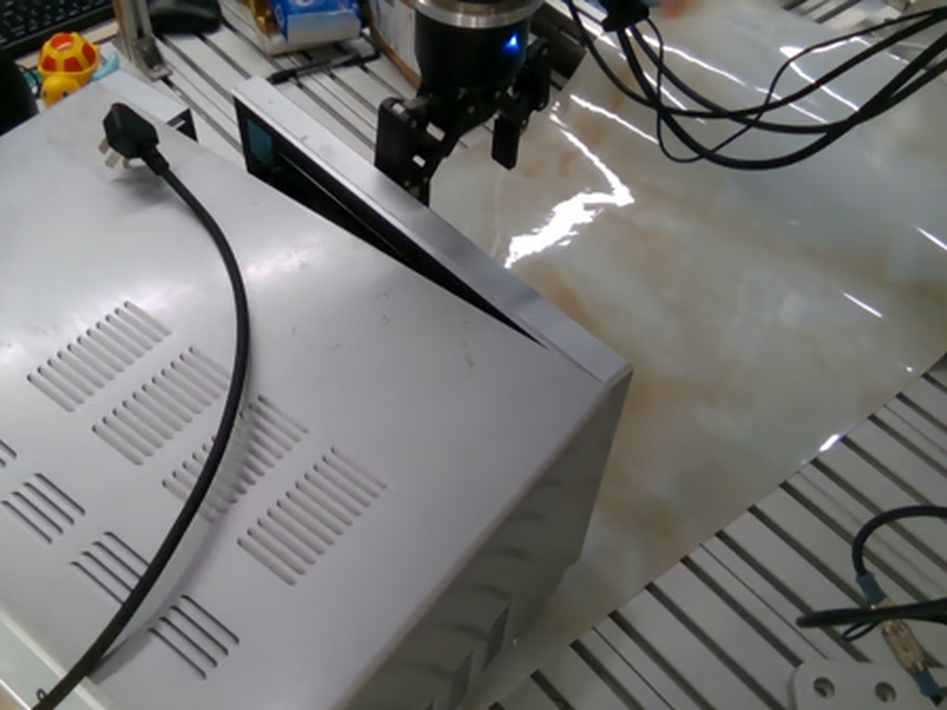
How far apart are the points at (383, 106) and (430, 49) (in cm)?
4.8
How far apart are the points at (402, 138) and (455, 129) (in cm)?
4.4
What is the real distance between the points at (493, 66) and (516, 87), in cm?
11.2
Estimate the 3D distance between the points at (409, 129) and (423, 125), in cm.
4.9
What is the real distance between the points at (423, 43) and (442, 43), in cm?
2.0
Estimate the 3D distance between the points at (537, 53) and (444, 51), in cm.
10.0
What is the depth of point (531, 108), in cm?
73.4
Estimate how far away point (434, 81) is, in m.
0.642
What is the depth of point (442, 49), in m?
0.620
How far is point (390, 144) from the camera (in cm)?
66.0
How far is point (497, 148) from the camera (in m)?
0.760
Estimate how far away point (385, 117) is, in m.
0.650
